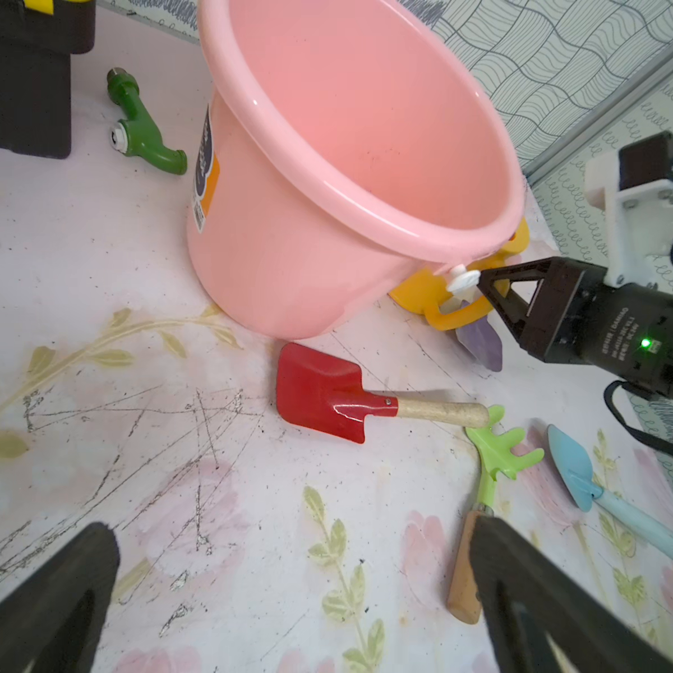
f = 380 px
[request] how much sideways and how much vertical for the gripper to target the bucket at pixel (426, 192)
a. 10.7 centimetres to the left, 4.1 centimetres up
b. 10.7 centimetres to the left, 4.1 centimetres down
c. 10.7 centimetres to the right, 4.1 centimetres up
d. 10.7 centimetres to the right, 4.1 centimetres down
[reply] c
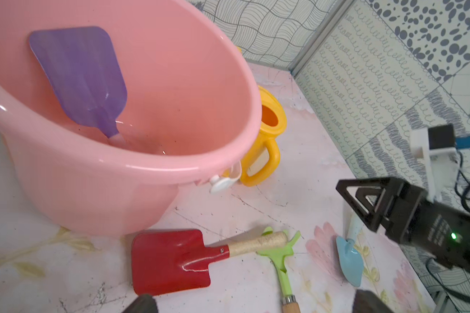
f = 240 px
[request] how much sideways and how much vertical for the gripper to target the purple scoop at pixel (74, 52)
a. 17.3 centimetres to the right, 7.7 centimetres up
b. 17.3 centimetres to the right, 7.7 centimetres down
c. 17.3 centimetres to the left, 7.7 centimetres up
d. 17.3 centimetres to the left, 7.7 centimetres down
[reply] c
